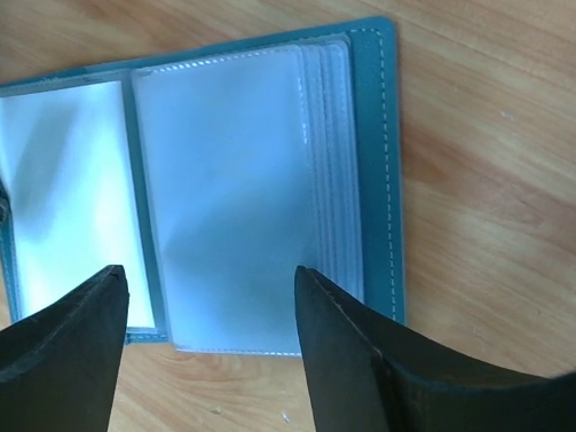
Q1. Camera distance of the surface at column 333, row 241? Tell me briefly.
A1. Around 156 millimeters.

Q2. When you look at this picture and think about how far things are from the camera, which would you say is nearer, the surface at column 336, row 323 or the surface at column 64, row 61? Tell me briefly.
A2. Closer: the surface at column 336, row 323

Q3. Report the depth value at the surface at column 131, row 142. Tell me briefly.
A3. About 160 millimeters.

Q4. Along the viewing direction, how far away is the surface at column 456, row 230? Answer in a sentence.
A4. I'd estimate 155 millimeters.

Q5. the surface at column 293, row 362 further than 80 millimeters from cam
Reply YES or NO.
A5. YES

Q6. the depth at the surface at column 24, row 343? Tell me briefly.
A6. Roughly 82 millimeters from the viewpoint.

